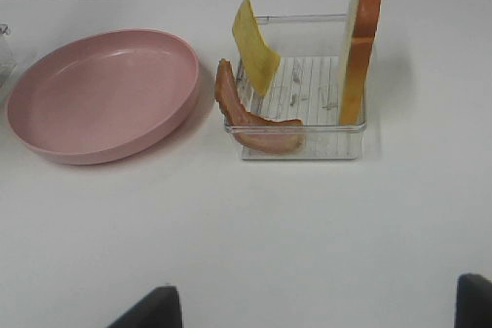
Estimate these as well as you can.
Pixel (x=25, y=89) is 19 millimetres above the work surface.
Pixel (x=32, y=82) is 18 millimetres above the work surface.
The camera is 349 millimetres above the work surface.
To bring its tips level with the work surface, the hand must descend 237 millimetres.
